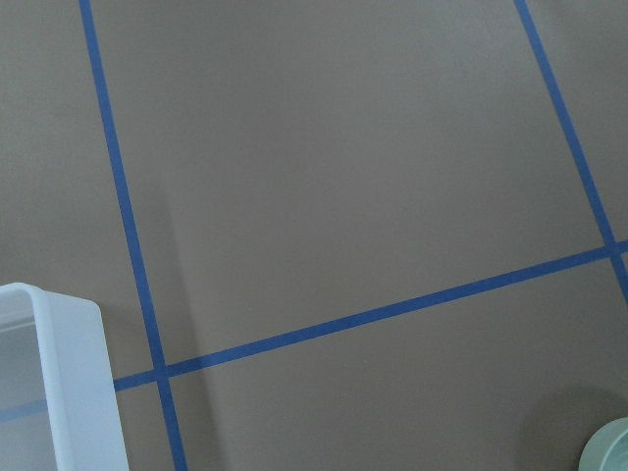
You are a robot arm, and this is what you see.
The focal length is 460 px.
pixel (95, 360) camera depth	0.351m
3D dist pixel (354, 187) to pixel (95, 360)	0.251m
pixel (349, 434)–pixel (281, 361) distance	0.080m
